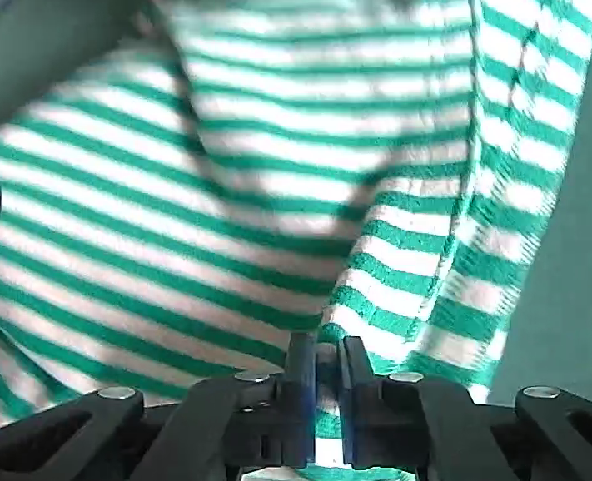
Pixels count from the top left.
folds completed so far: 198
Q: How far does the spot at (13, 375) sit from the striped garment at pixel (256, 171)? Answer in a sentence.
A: The distance from the striped garment at pixel (256, 171) to the spot at (13, 375) is 4.9 in.
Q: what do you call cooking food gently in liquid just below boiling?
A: simmering
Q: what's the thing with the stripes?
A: a piece of fabric, maybe clothing
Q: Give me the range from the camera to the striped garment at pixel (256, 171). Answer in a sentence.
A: Along the camera's viewing axis, the striped garment at pixel (256, 171) is 8.4 in out.
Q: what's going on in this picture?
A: a black gripper is at a piece of green and white striped fabric lying on a dark greenish surface.
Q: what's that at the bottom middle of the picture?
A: black gripper fingers
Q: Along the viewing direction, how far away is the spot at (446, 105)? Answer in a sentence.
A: Judging by eye, the spot at (446, 105) is 8.2 in from the camera.
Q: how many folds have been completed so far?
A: 198 folds have been completed so far.
